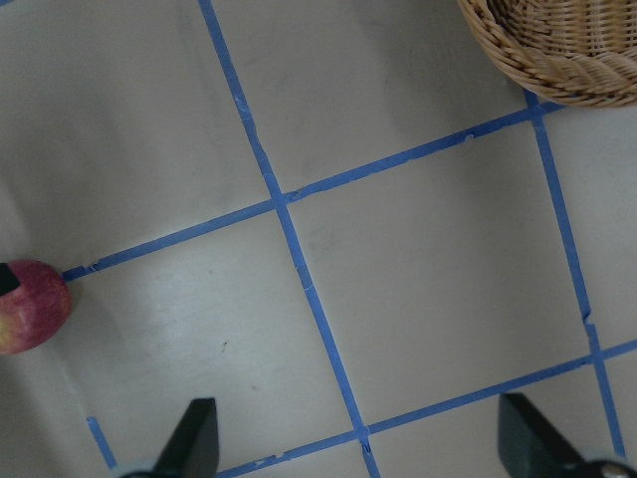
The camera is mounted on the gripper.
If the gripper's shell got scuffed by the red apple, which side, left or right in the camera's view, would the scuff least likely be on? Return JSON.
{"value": "right"}
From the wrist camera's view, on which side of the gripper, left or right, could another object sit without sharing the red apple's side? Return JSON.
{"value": "right"}
